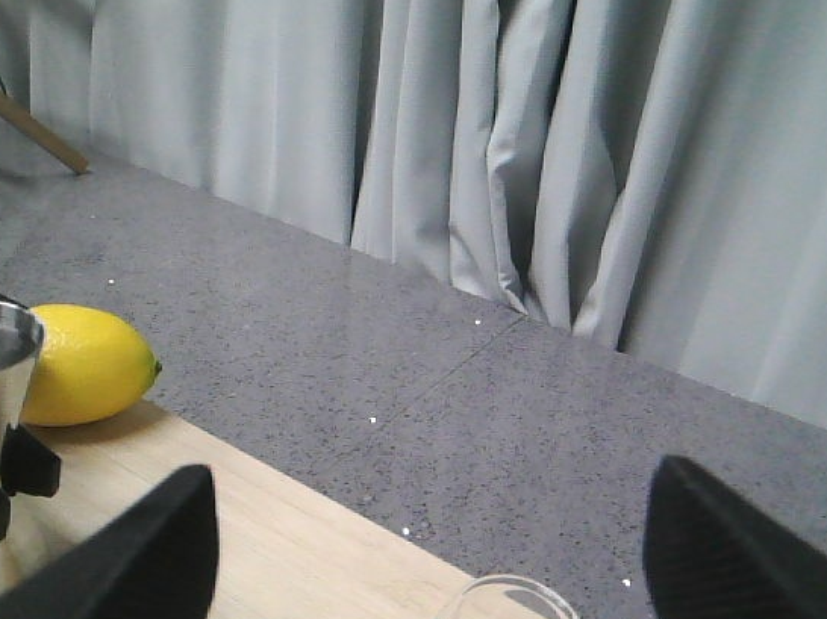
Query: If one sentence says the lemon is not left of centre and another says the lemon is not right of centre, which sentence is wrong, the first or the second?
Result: the first
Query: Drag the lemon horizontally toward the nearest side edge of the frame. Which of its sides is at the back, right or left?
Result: right
